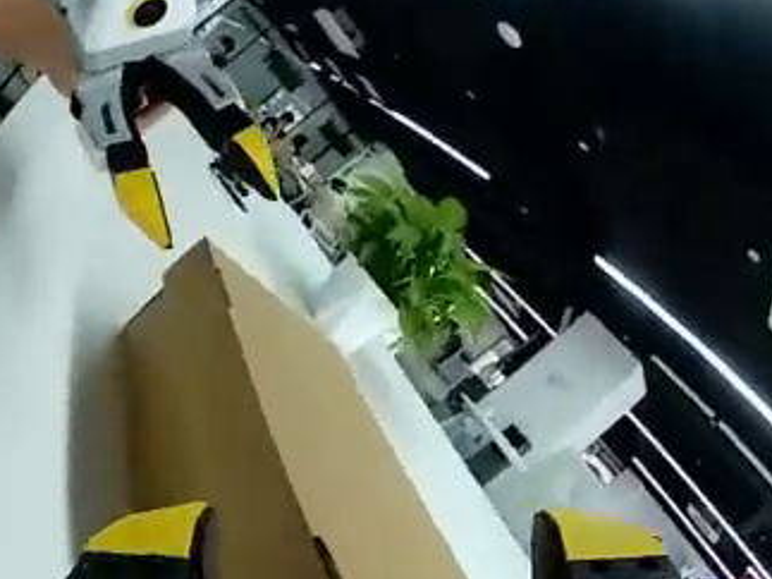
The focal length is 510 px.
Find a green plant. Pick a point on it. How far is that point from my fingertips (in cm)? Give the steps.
Where the fingertips would meet: pixel (399, 491), depth: about 12.8 cm
Green plant: pixel (405, 240), depth: about 83.2 cm
Forward = object depth - fingertip depth = 83.2 - 12.8 = 70.4 cm
Right of the fingertips: about 6.7 cm
Down from the fingertips: about -13.0 cm
Distance = sqrt(forward^2 + right^2 + down^2) = sqrt(70.4^2 + 6.7^2 + (-13.0)^2) = 71.9 cm
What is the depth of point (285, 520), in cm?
16.6
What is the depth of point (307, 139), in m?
5.33
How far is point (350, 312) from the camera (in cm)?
89.3
